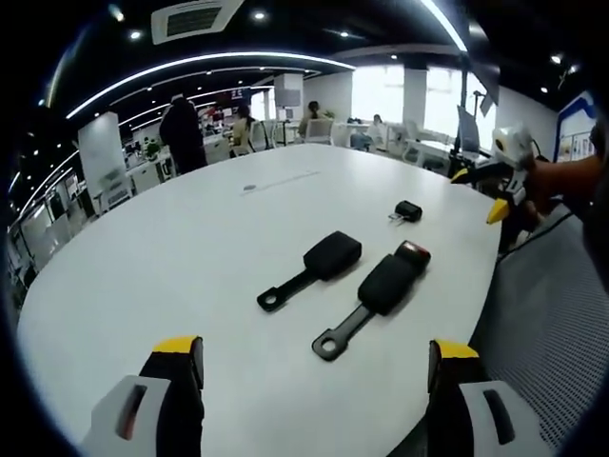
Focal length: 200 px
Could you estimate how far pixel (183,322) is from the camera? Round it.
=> It's 20 centimeters away.
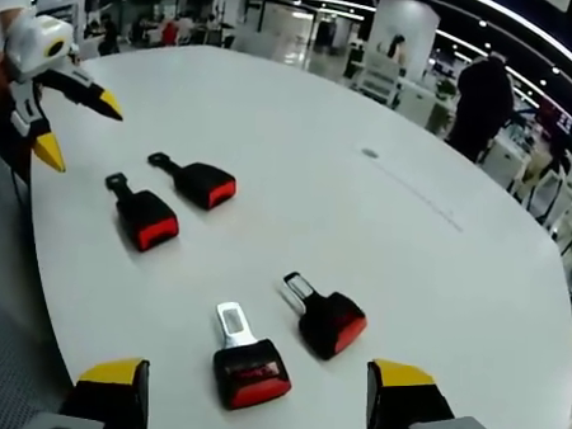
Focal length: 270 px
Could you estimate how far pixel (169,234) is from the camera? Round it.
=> It's 26 centimeters away.
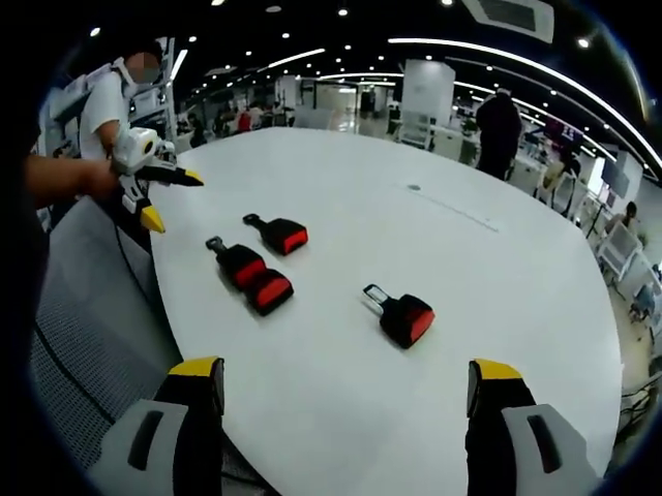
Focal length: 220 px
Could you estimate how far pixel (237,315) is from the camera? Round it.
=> It's 25 centimeters away.
